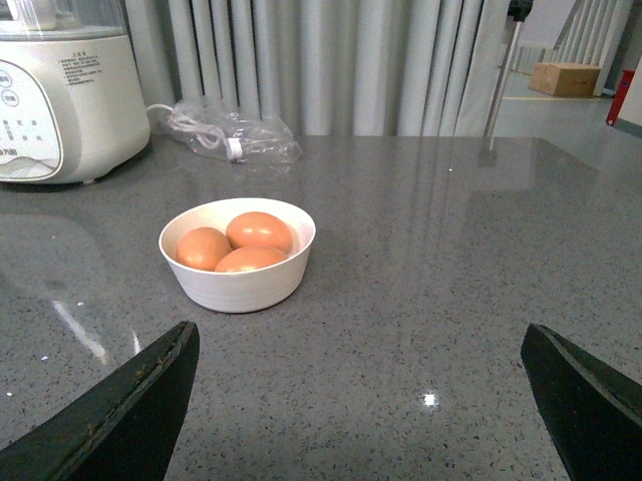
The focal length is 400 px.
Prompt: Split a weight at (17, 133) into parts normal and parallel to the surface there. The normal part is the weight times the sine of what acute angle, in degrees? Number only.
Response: 2

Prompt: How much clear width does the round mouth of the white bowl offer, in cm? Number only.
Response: 11.1

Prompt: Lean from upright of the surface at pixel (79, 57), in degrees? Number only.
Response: 3

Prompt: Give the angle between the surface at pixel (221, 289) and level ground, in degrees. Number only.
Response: 75

